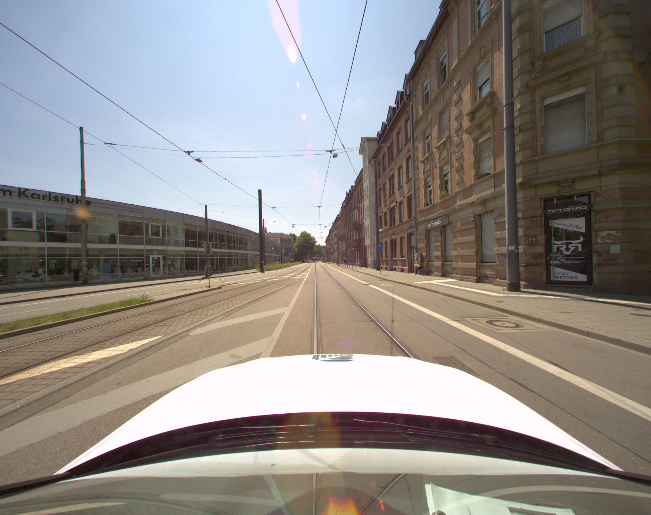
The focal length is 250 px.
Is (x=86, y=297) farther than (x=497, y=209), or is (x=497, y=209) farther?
(x=86, y=297)

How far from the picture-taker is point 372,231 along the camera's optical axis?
3423cm

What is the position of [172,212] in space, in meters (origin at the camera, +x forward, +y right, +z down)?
(28.27, -16.86, -4.92)

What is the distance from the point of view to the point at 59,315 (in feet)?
24.9

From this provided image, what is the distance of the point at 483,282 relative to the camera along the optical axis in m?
12.0

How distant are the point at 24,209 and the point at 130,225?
831cm

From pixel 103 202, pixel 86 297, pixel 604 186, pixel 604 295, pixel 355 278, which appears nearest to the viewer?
pixel 604 295

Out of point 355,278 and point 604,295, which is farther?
point 355,278

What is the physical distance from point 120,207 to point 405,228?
85.6ft

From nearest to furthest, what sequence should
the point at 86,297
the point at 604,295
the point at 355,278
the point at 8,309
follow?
the point at 604,295 < the point at 8,309 < the point at 86,297 < the point at 355,278

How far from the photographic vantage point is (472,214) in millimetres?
12645

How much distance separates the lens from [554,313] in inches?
237

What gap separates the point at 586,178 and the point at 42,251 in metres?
33.4

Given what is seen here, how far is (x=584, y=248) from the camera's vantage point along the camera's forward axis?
8629 mm

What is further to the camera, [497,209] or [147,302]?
[497,209]

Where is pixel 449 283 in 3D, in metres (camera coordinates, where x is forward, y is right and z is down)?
(12.41, 6.18, 1.29)

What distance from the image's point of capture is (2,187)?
1792 cm

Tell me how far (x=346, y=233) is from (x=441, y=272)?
159ft

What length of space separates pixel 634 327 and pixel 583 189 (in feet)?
19.3

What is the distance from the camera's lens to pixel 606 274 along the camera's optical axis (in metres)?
8.13

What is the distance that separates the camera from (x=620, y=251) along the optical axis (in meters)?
7.95

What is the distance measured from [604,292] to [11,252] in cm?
3397

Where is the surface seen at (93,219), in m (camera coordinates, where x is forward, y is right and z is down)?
(22.87, -20.69, -3.29)
